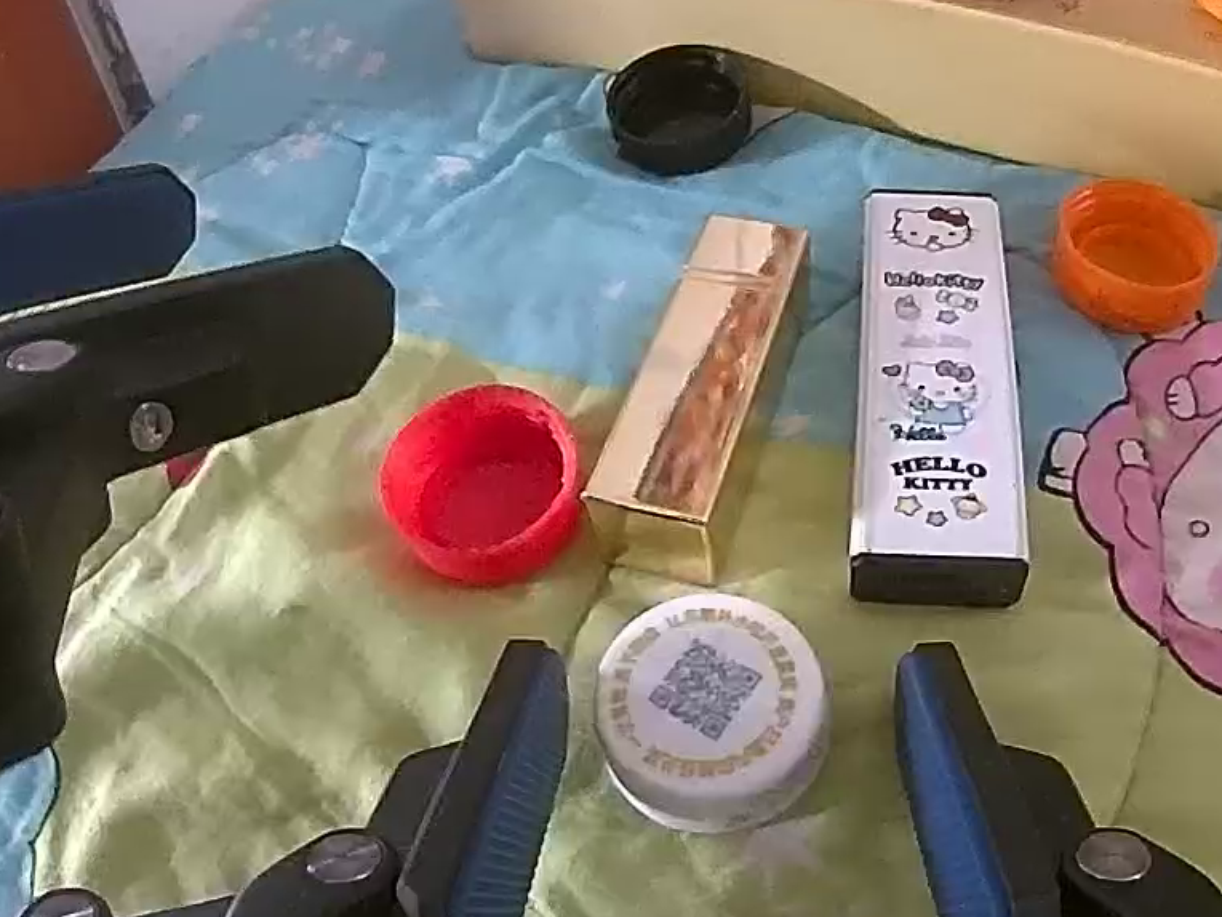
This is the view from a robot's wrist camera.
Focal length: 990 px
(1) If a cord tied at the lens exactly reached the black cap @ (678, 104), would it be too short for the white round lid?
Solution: No
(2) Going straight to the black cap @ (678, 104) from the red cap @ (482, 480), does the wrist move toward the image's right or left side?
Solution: Right
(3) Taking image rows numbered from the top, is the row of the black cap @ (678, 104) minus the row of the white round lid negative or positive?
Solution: Negative
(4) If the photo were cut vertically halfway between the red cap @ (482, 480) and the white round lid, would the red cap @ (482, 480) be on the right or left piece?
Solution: Left
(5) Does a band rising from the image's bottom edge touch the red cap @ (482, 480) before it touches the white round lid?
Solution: No
